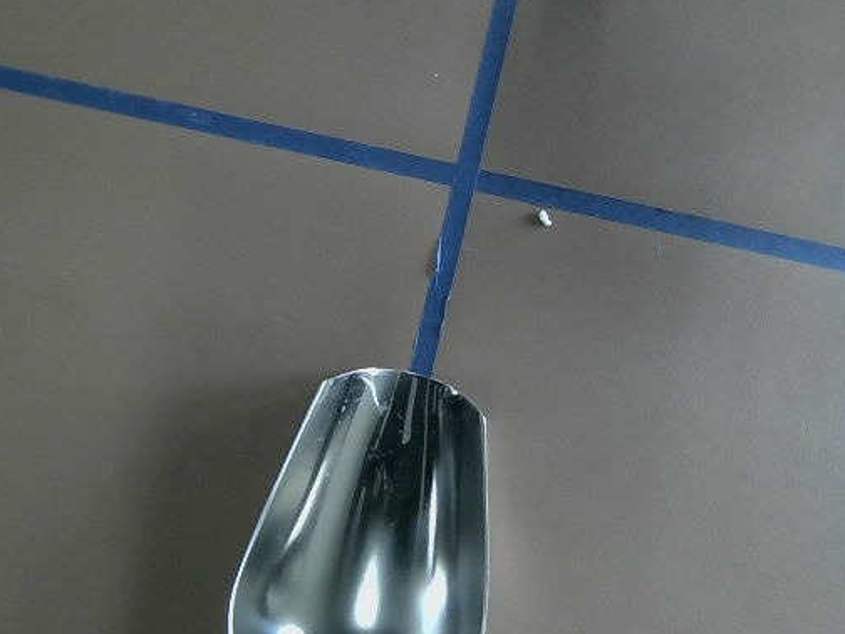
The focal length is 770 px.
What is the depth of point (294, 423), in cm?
34.1
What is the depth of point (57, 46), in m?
0.346
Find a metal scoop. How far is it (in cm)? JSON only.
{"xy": [359, 596], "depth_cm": 31.3}
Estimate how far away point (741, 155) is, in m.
0.344
